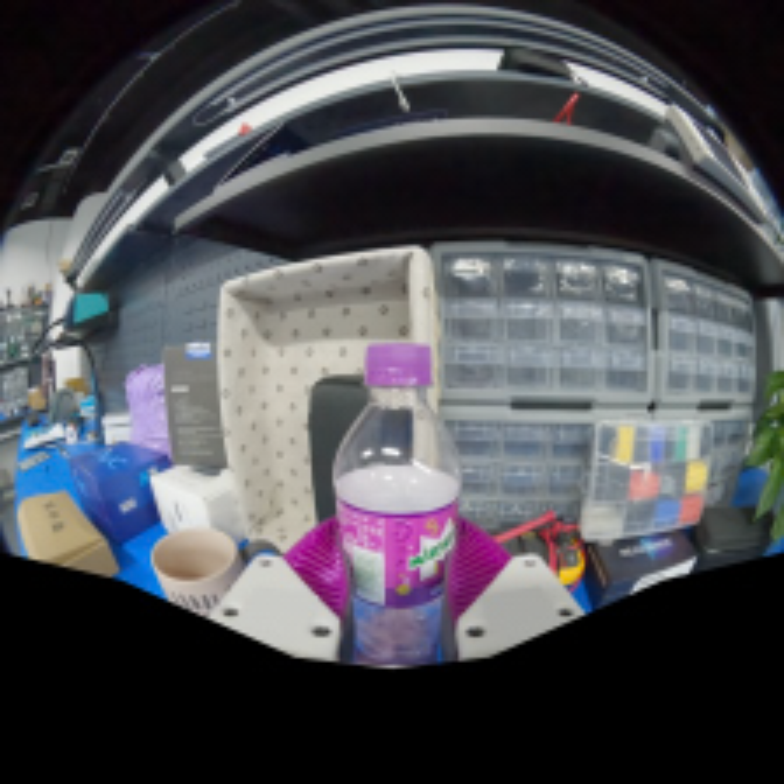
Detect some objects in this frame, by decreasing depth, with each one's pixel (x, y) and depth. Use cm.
1. purple bag: [145, 386]; 41.6 cm
2. gray box: [190, 372]; 37.9 cm
3. white fabric storage basket: [285, 330]; 37.3 cm
4. clear plastic drawer cabinet: [516, 467]; 32.5 cm
5. clear plastic drawer cabinet: [516, 320]; 30.4 cm
6. white box: [187, 498]; 30.3 cm
7. beige cup: [194, 568]; 22.6 cm

